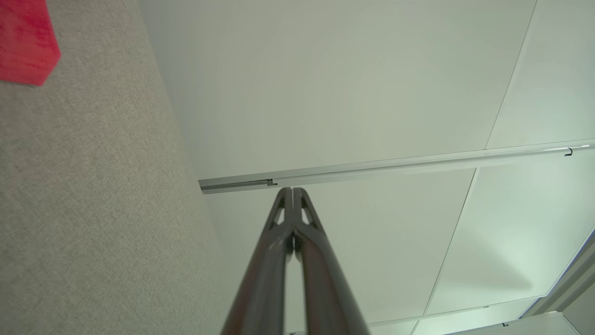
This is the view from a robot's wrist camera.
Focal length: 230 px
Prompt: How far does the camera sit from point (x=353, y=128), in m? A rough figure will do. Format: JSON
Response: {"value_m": 0.51}

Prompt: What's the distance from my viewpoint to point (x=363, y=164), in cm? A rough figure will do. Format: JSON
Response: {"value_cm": 58}

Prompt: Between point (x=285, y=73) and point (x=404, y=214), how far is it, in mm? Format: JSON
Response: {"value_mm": 523}

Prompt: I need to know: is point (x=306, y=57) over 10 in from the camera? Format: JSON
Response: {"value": true}

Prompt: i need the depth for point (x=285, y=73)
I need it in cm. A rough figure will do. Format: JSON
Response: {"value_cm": 45}

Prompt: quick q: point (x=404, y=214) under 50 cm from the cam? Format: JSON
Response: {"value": false}

